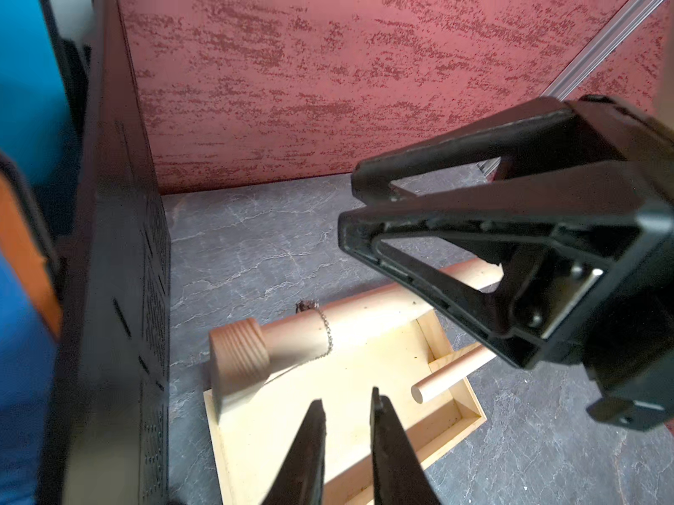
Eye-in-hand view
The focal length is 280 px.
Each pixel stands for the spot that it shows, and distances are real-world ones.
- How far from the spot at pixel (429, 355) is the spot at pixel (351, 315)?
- roughly 33.7cm
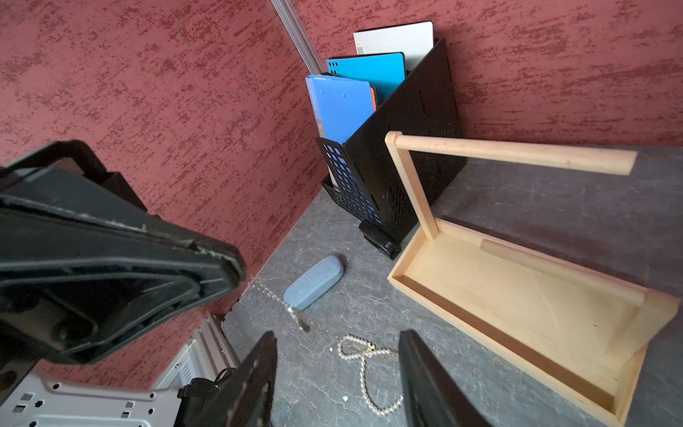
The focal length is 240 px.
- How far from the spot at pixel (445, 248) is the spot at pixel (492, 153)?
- roughly 25.7cm
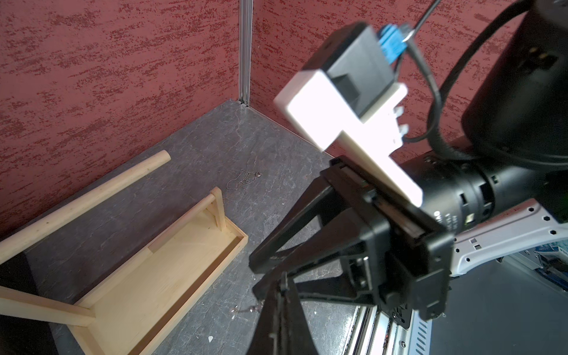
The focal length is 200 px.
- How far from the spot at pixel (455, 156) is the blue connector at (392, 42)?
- roughly 8.7cm
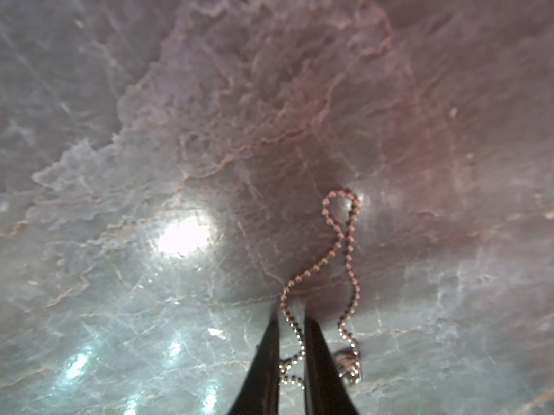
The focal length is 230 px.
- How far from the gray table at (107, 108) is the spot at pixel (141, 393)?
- roughly 12.3cm
